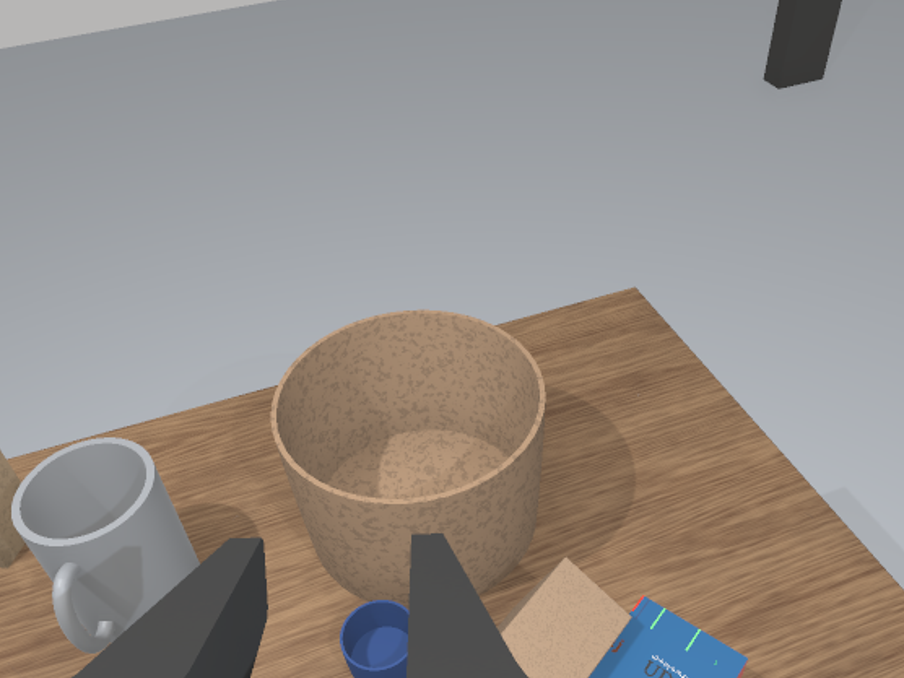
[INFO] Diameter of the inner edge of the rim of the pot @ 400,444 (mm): 167
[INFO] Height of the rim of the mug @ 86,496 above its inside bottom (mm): 106
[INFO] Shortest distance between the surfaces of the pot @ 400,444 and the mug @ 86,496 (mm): 74
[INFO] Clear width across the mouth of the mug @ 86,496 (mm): 74
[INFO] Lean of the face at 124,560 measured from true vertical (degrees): 0
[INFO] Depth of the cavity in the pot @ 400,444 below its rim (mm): 116
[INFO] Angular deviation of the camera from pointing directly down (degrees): 50
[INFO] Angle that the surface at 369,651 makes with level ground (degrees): 0
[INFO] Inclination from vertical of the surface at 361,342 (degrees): 1
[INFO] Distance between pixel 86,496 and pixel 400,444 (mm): 228
